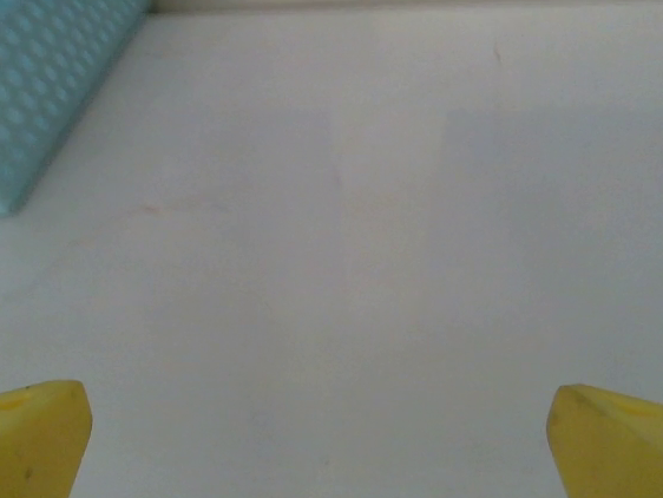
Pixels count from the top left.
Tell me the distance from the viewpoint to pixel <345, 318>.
0.206 m.

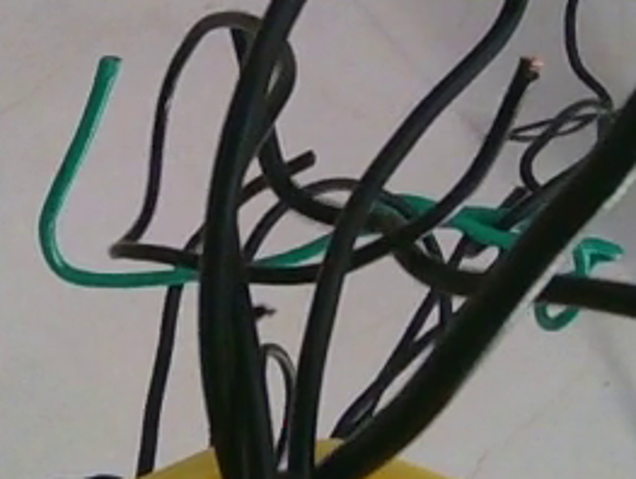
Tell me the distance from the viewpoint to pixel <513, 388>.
0.381 m.

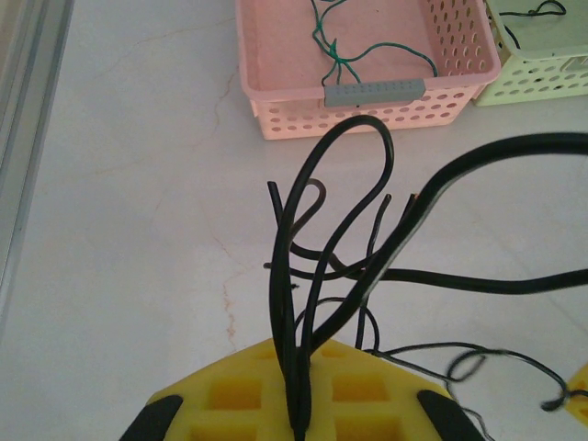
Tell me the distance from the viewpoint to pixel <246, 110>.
0.375 m.

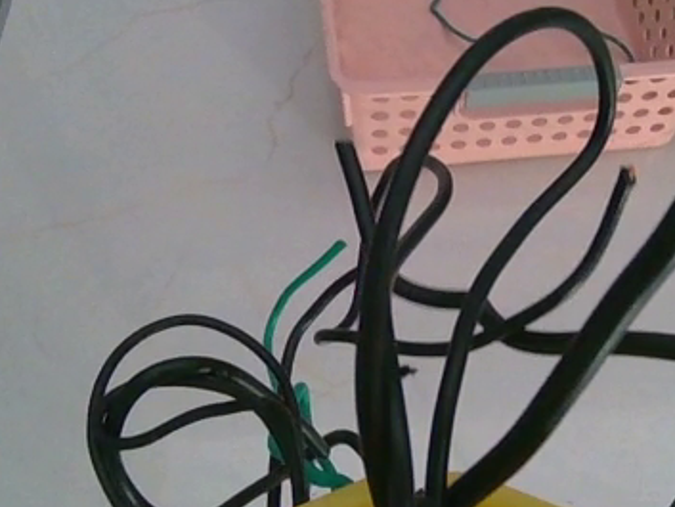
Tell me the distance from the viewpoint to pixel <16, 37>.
0.511 m.

